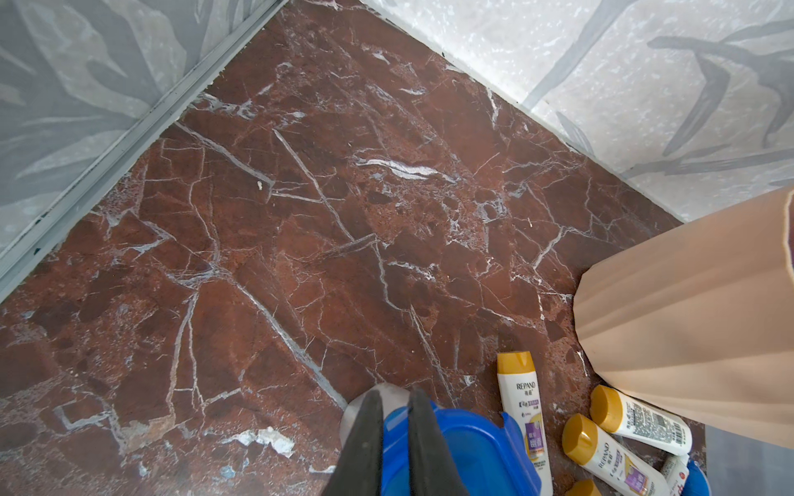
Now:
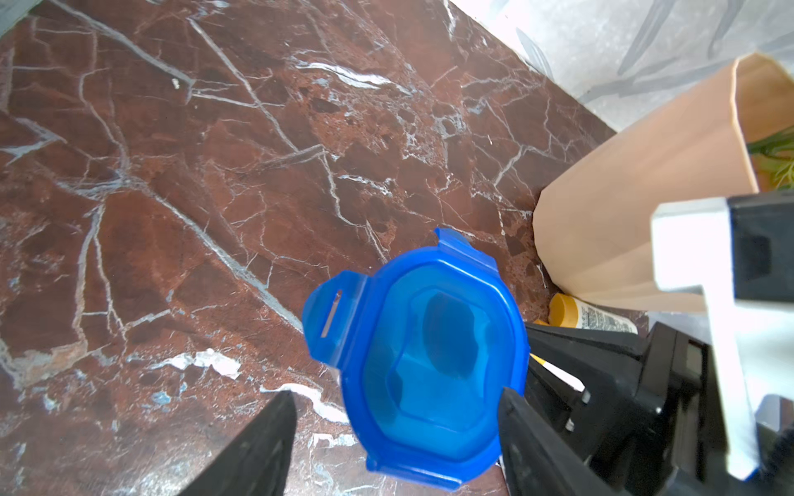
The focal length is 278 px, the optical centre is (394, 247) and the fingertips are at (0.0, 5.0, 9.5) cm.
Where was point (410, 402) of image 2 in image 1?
out of view
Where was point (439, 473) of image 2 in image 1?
out of view
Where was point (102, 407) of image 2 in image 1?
[181, 477]
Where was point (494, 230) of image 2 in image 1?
[533, 315]
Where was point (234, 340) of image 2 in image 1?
[290, 420]
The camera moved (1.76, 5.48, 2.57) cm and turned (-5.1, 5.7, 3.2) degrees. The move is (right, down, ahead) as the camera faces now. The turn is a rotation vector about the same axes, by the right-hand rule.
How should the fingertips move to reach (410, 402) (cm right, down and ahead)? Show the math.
Same point in image 1: out of view, so can't triangulate
Depth by eye ≈ 11.2 cm
Right of the camera ≈ 0.7 cm
Down from the camera ≈ 5.9 cm
Offset = (right, down, depth) - fingertips = (0.7, 5.9, 11.2) - (0.0, 5.0, 9.5) = (0.7, 0.9, 1.7) cm
Would closing now pinch that exact spot? maybe
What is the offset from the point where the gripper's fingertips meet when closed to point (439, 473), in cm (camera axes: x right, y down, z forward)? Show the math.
Same point in image 1: out of view, so can't triangulate
Depth by eye ≈ 10.1 cm
Right of the camera ≈ 1.6 cm
Down from the camera ≈ 7.7 cm
Offset = (right, down, depth) - fingertips = (1.6, 7.7, 10.1) - (0.0, 5.0, 9.5) = (1.6, 2.7, 0.6) cm
Would closing now pinch that exact spot? no
